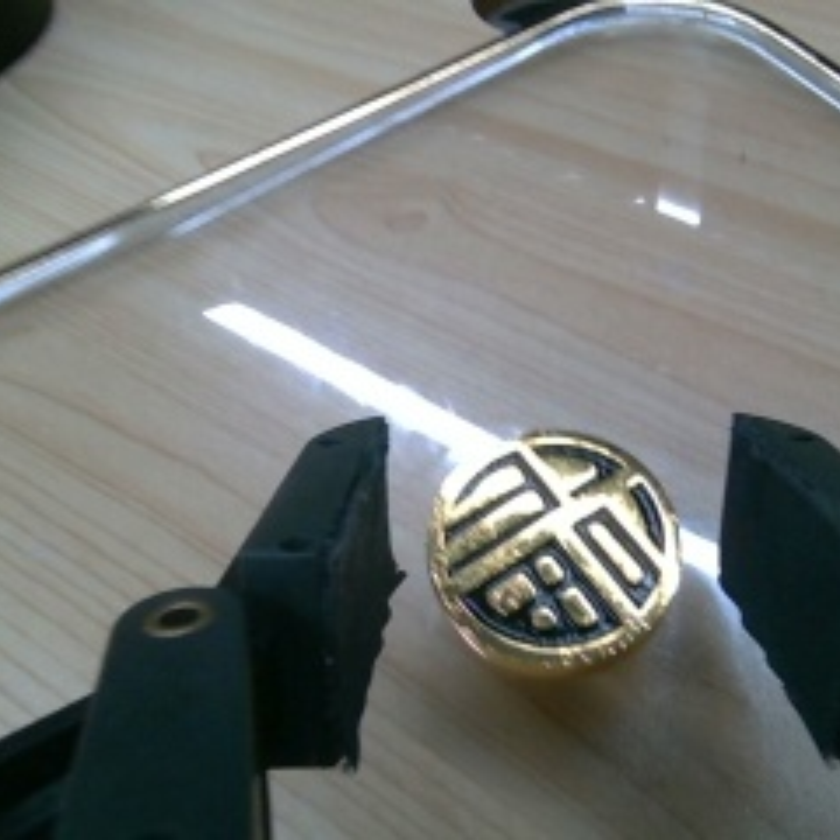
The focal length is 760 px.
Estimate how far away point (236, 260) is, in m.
0.170
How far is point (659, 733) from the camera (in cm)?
11.2
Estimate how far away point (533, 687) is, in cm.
11.7
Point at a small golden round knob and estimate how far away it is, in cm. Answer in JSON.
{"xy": [551, 516], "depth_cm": 10.2}
